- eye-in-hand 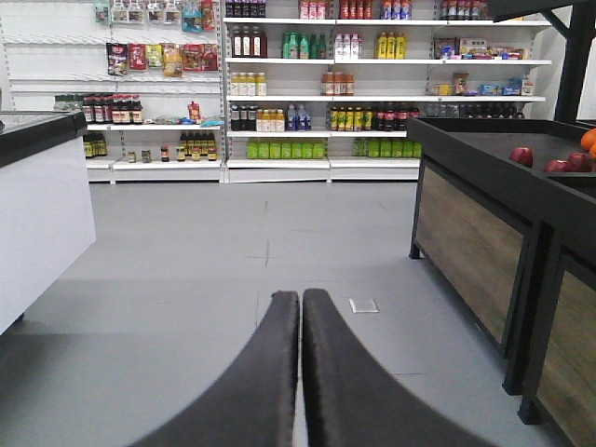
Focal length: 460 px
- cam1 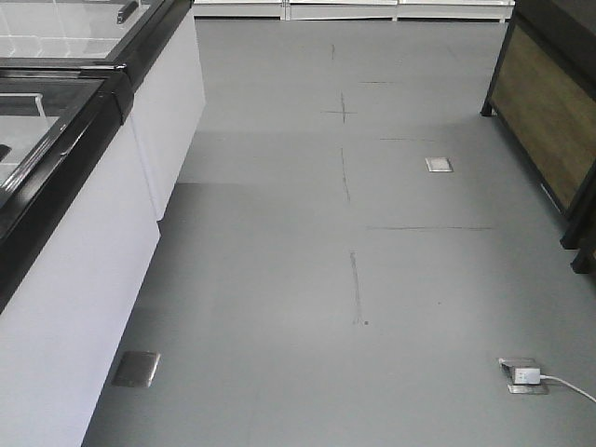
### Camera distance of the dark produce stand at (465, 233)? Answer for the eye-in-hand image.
178 cm.

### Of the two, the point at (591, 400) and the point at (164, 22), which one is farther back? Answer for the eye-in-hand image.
The point at (164, 22).

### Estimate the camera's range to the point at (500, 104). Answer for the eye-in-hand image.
400 cm.

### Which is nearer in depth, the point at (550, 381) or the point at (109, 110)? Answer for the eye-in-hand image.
The point at (550, 381).

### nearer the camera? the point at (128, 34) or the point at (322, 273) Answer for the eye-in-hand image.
The point at (322, 273).

